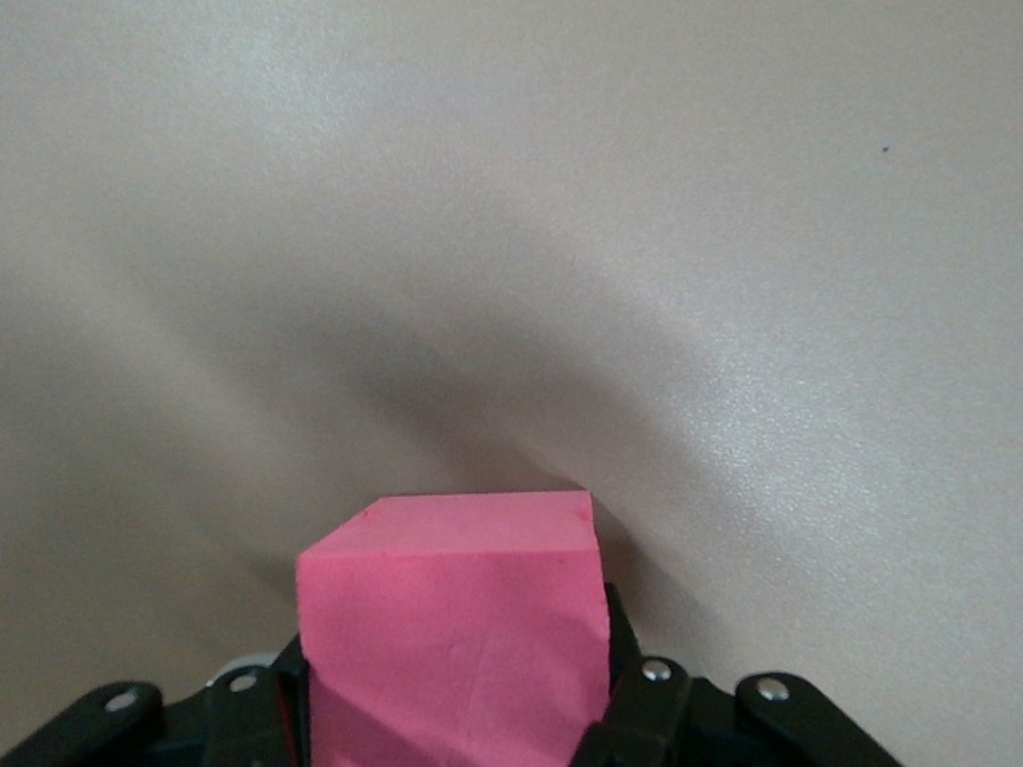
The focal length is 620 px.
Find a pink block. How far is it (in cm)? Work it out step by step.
Location: (453, 611)
Opposite edges: (302, 637), (608, 627)
Size in the image = sqrt((608 - 302)^2 + (637 - 627)^2) = 306 px
Physical size ≈ 5.8 cm
Depth = focal length * physical size / size in the image = 620 * 5.8 / 306 = 11.8 cm
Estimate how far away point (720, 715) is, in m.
0.107
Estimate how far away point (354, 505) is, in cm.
18.0
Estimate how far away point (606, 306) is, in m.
0.169
